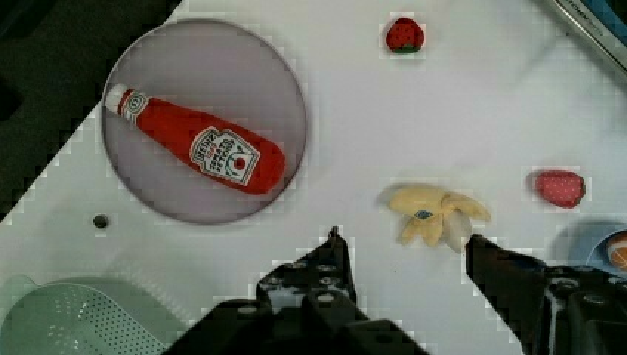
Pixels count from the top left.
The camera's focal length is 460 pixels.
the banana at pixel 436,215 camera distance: 0.561 metres
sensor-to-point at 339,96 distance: 0.587 metres
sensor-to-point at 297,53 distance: 0.592 metres
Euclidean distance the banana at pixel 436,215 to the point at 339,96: 0.193 metres
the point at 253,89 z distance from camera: 0.570 metres
